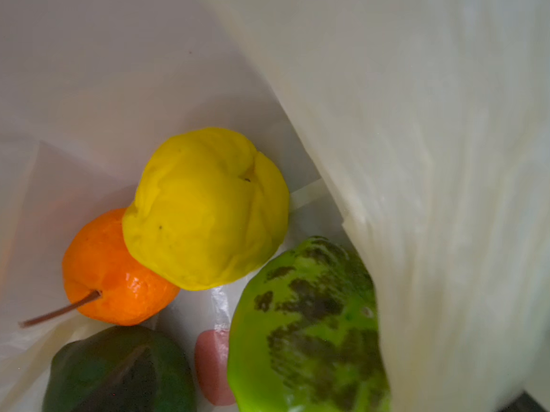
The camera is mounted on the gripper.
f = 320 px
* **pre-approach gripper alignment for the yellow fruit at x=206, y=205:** Left 4.0 centimeters / up 2.3 centimeters
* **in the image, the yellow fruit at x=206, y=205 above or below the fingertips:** Above
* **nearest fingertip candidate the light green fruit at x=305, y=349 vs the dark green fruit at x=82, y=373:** The light green fruit
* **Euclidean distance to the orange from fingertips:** 12.5 centimeters
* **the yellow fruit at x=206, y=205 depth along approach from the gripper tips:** 4.6 centimeters
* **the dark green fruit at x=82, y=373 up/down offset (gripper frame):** Down 6.8 centimeters
